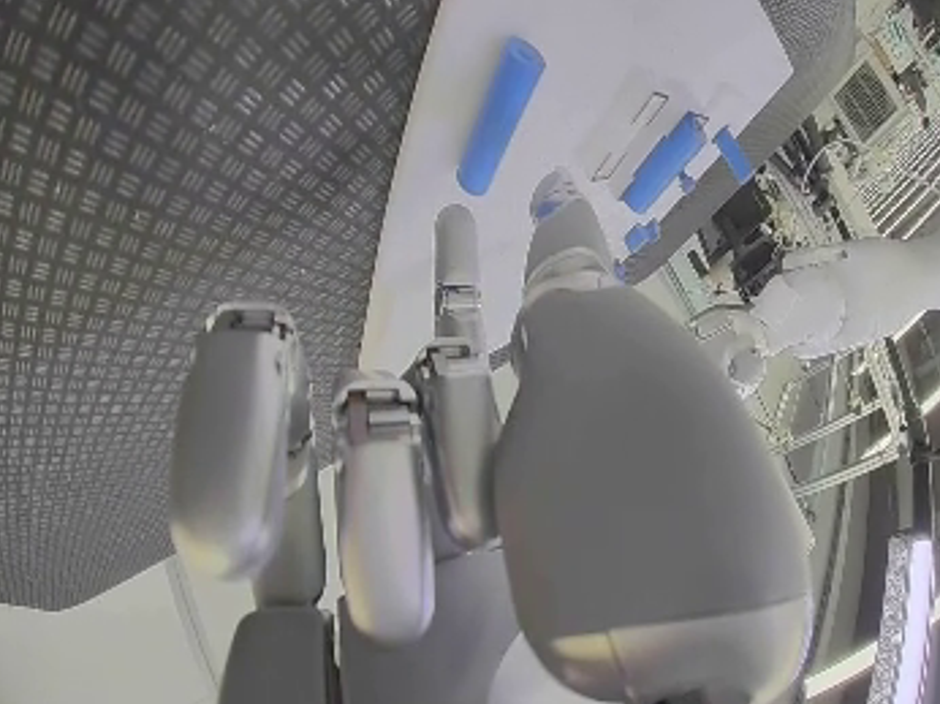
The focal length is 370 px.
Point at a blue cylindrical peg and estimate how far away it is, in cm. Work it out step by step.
Position in the image: (503, 112)
Edge pixels: (470, 194), (528, 45)
Size in the image = sqrt((528 - 470)**2 + (194 - 45)**2) = 160 px
Physical size ~ 5.2 cm
Depth = focal length * physical size / size in the image = 370 * 5.2 / 160 = 12.0 cm
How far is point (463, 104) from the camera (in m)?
0.119
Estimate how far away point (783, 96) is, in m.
0.331
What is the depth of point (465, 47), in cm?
10.1
